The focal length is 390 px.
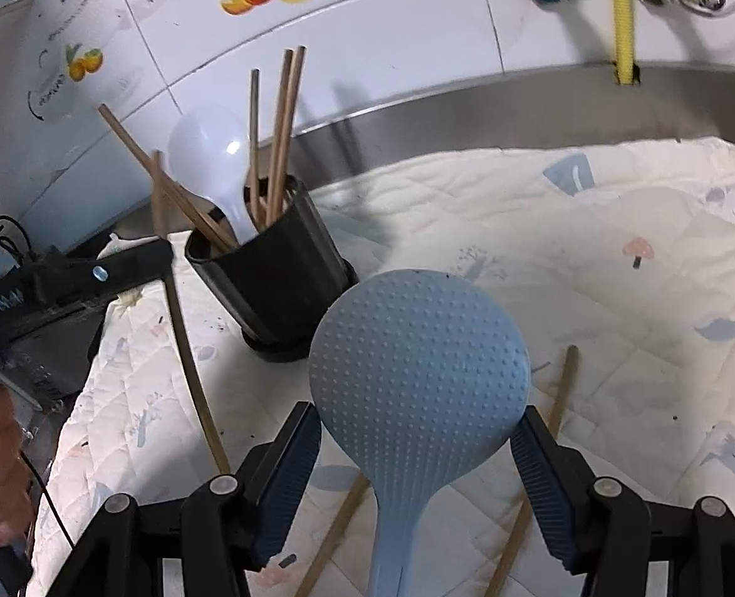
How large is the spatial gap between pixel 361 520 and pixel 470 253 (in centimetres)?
21.9

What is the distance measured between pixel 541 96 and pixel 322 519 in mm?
377

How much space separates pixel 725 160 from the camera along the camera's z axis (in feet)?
0.780

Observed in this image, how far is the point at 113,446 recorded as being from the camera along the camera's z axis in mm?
309

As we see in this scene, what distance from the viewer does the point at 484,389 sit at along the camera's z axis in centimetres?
10.2

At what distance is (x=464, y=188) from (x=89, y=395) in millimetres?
501

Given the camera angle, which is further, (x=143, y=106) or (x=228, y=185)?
(x=143, y=106)

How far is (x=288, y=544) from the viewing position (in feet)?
0.646

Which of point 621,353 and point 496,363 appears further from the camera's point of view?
point 621,353

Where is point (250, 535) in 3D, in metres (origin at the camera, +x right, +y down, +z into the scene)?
(-0.025, 0.048, 0.066)

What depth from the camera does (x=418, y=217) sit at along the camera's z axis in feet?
1.181

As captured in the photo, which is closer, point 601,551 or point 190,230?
point 601,551

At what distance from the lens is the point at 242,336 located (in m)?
0.343

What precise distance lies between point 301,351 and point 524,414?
21.6 cm

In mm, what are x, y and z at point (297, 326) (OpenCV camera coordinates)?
(-52, 20, 284)

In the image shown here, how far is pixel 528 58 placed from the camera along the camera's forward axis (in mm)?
284

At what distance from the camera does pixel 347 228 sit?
1.285 feet
